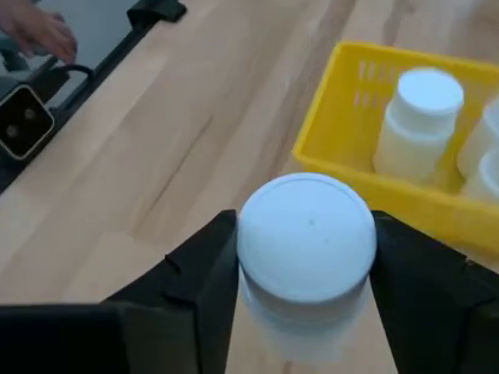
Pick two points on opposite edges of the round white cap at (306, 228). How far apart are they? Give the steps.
Physical size ≈ 3.5 cm
Edge pixels: (306, 173), (306, 302)
Size in pixels = 302 - 173 = 129 px
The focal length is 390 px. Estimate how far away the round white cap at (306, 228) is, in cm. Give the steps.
Depth = focal length × physical size / size in pixels = 390 × 3.5 / 129 = 10.6 cm
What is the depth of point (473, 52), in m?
0.34
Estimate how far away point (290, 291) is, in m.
0.10
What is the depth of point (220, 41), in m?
0.38
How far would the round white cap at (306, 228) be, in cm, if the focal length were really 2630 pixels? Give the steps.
Depth = focal length × physical size / size in pixels = 2630 × 3.5 / 129 = 71.4 cm
